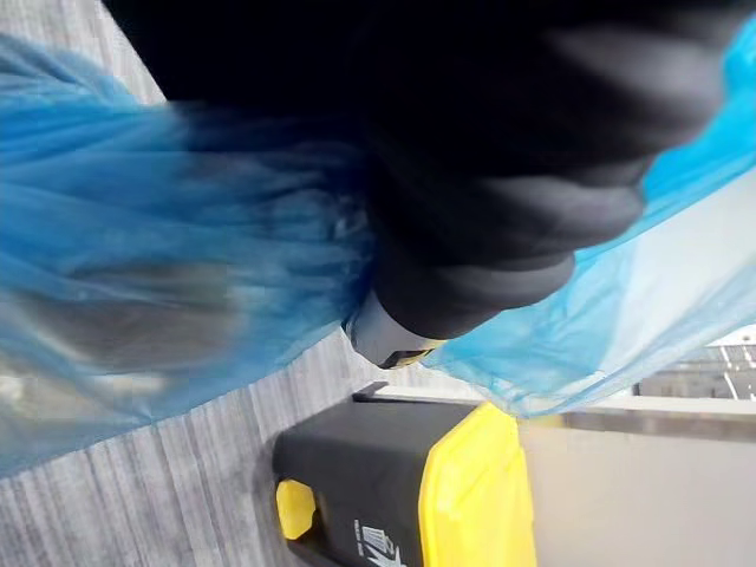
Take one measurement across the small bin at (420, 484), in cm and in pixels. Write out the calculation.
Actual size ≈ 49.6 cm
Opposite edges: (278, 484), (528, 484)
Size in pixels = 528 - 278 = 250 px
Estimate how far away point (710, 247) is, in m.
0.16
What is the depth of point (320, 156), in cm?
8.1
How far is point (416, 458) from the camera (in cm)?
53.0
